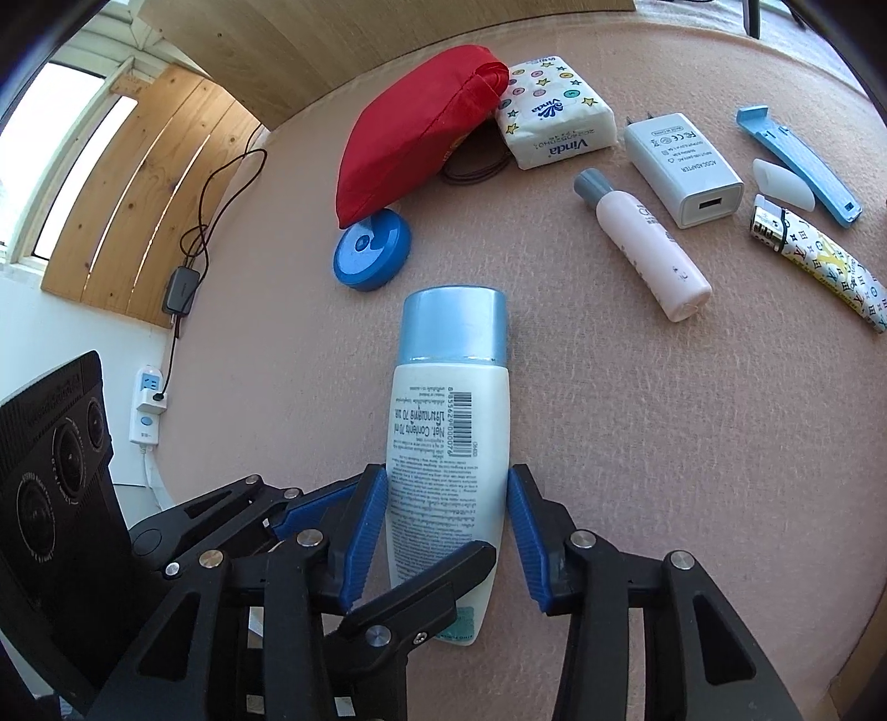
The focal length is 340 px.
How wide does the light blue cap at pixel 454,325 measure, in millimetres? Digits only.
40
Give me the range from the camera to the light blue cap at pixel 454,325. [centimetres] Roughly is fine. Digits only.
12
